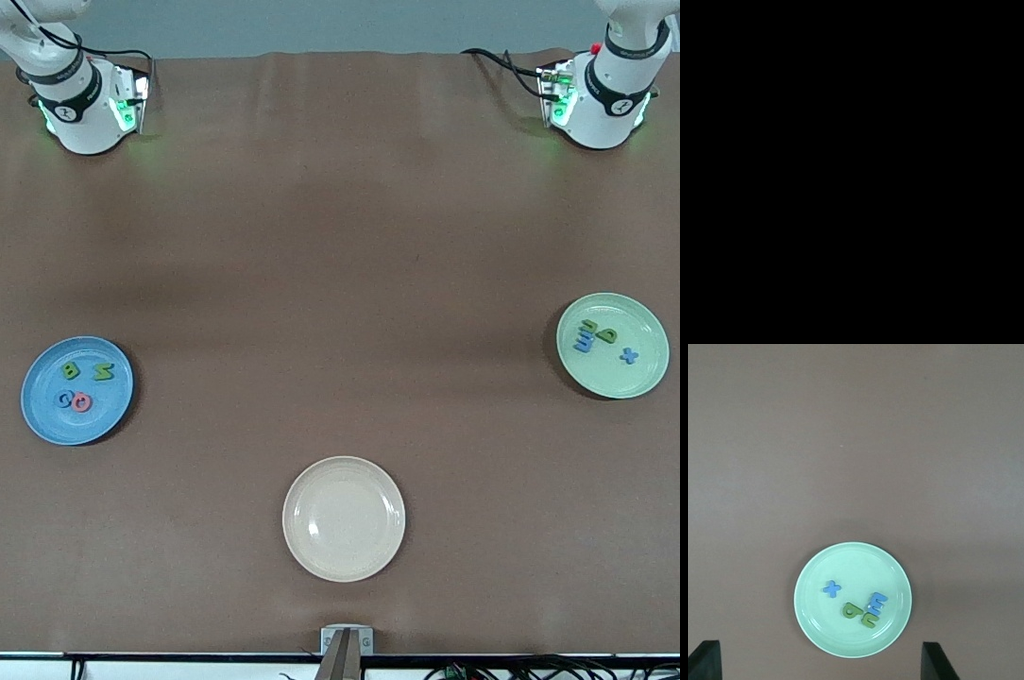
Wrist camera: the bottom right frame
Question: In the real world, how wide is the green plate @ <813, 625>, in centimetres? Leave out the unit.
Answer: 20.0

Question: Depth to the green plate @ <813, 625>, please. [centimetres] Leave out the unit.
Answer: 59.7

